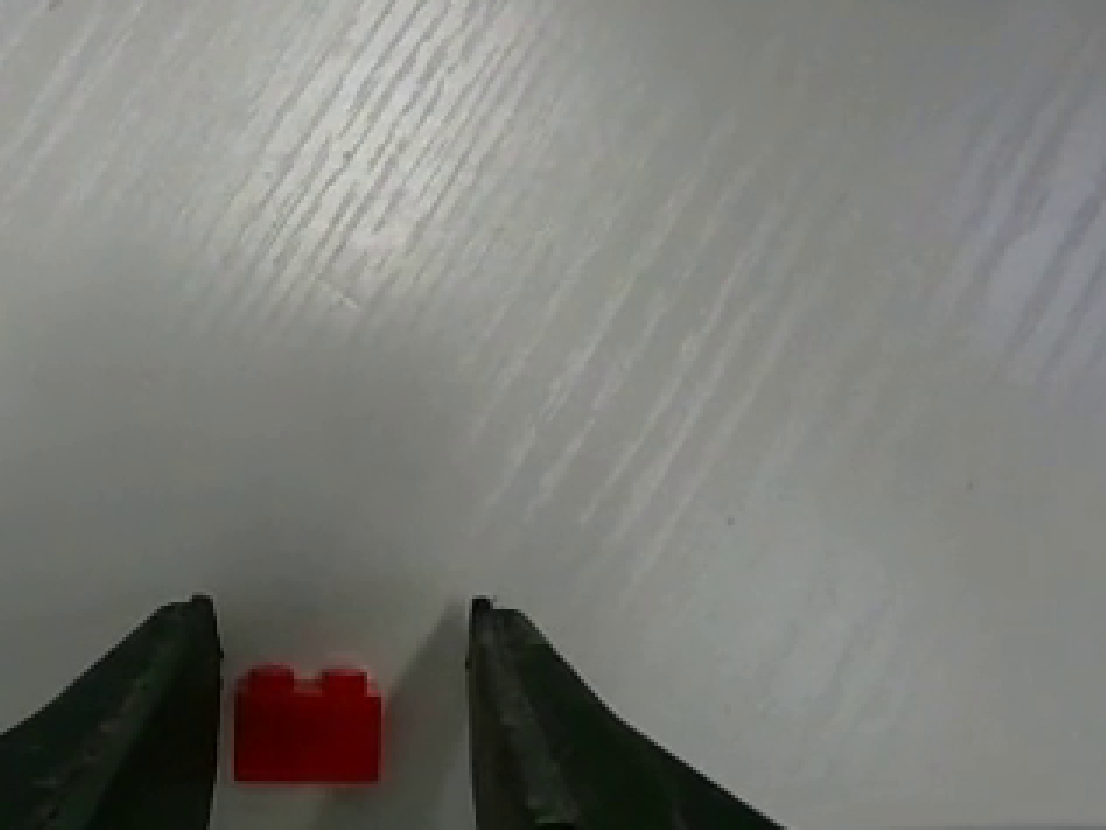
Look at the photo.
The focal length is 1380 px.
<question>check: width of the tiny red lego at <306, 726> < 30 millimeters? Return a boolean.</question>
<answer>true</answer>
